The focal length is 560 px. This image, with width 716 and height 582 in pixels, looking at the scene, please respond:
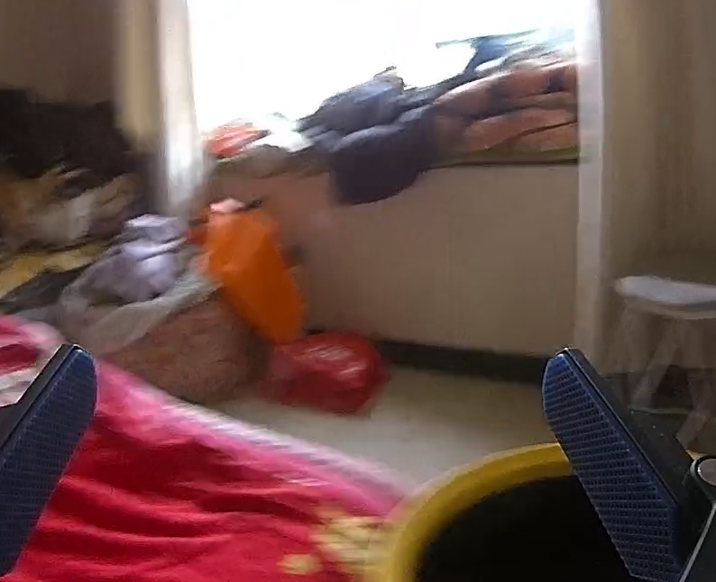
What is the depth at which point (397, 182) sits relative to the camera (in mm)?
1577

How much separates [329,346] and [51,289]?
3.080 ft

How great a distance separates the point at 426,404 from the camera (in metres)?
1.56

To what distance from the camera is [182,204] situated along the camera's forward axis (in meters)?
1.94

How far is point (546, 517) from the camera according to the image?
0.40 meters

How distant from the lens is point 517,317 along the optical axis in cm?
156.1

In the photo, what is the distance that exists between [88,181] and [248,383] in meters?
0.90

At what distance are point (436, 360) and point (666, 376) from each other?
0.72 meters

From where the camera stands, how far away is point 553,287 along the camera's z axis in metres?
1.48

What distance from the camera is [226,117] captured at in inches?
85.24

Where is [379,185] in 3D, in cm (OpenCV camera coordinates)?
(6.3, -31.0, 160.9)

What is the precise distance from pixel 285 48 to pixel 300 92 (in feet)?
1.02

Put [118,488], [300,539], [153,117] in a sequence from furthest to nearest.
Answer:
[153,117]
[118,488]
[300,539]

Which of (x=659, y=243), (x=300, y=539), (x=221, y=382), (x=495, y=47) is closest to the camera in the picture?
(x=300, y=539)

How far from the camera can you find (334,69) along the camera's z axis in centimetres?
226.7

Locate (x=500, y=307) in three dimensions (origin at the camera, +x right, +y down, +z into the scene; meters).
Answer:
(0.412, 0.056, 1.581)

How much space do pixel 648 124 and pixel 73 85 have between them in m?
2.52

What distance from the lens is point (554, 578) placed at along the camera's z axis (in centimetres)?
40.1

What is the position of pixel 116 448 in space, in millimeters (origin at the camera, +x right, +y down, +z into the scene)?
(-211, 148, 450)

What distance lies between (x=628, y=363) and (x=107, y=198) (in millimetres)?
1723

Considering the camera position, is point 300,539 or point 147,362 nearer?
point 300,539

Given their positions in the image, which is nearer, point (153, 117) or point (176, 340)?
point (176, 340)
